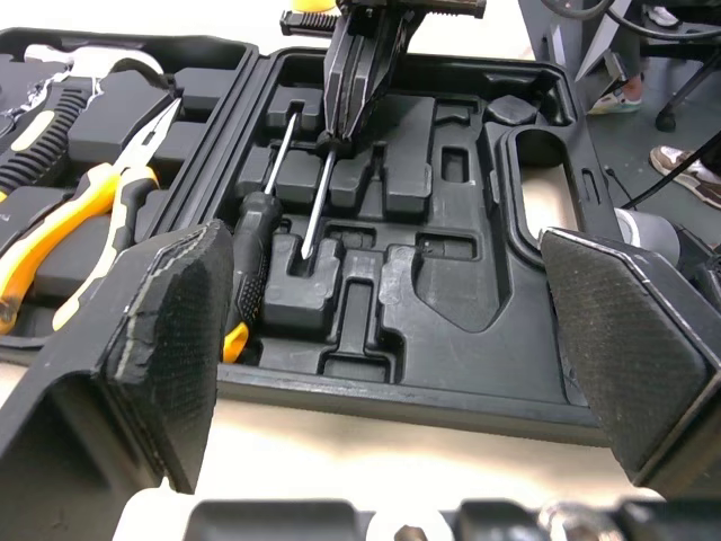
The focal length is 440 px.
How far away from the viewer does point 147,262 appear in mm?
68

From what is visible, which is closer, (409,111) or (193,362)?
(193,362)

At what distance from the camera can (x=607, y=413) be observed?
0.08m

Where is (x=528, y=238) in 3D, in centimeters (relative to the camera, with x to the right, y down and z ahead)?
(7.4, -1.4, 19.2)

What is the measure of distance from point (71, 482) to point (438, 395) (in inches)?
4.45

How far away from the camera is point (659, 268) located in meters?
0.07

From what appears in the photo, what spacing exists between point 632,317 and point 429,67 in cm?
24.2

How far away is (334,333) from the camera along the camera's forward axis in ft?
0.60

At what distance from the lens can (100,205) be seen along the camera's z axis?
0.21 metres

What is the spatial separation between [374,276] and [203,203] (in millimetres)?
85

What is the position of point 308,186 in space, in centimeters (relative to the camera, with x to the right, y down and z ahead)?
(-2.6, -4.1, 21.7)

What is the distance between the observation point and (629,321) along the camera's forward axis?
0.07 meters

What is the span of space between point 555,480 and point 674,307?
0.400 ft

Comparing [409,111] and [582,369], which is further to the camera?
[409,111]

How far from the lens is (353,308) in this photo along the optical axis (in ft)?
0.63

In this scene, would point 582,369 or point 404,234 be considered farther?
point 404,234

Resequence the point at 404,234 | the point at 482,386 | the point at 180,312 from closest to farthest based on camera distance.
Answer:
the point at 180,312
the point at 482,386
the point at 404,234

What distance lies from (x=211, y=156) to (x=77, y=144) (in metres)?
0.07

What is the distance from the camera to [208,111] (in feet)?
0.84

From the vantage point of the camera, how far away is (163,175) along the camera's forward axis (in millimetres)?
229

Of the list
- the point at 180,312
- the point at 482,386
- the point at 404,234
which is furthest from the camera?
the point at 404,234

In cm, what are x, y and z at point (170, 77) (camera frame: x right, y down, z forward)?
(-12.5, -12.8, 28.8)

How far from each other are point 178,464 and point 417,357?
108mm
